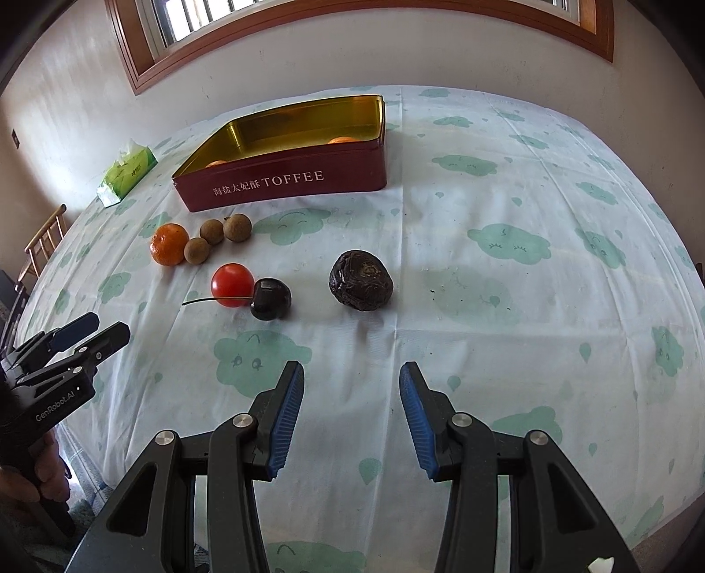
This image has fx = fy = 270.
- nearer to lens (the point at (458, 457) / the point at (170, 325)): The point at (458, 457).
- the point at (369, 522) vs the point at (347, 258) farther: The point at (347, 258).
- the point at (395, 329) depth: 6.2 inches.
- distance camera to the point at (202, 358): 6.4 inches.
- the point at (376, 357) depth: 5.9 inches.
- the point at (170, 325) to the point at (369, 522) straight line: 7.7 inches.
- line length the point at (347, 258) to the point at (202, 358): 4.7 inches.
